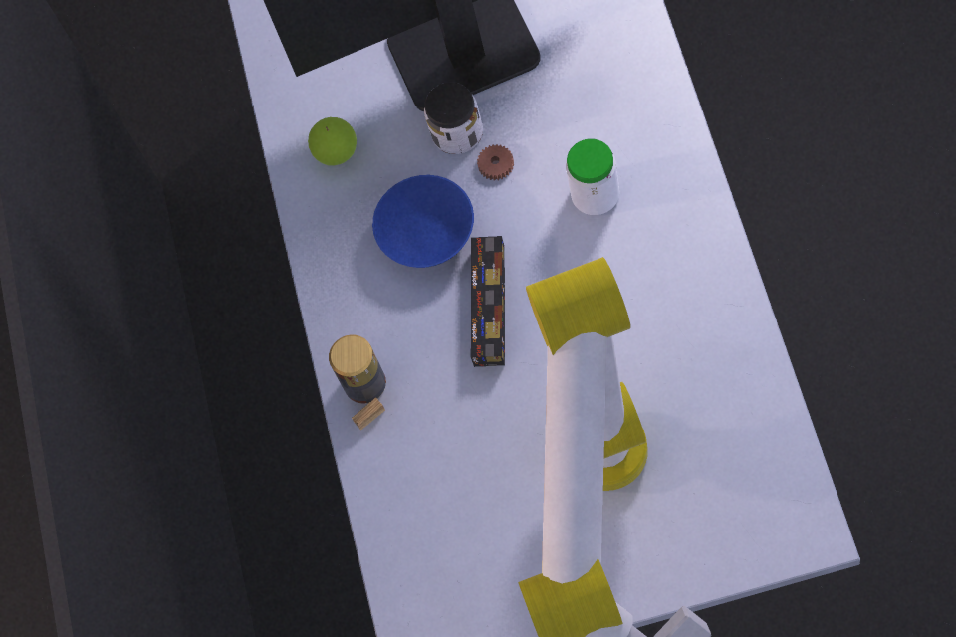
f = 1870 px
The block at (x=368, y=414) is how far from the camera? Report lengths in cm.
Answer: The camera is 281 cm from the block at (x=368, y=414).
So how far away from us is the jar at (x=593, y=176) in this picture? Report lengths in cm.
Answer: Around 280 cm.
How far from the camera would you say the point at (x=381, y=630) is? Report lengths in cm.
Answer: Roughly 270 cm.
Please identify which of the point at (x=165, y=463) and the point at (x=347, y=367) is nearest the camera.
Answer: The point at (x=347, y=367) is closer.
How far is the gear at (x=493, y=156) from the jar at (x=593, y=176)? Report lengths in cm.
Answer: Straight line: 22 cm.
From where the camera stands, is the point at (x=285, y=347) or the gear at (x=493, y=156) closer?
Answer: The gear at (x=493, y=156) is nearer the lens.
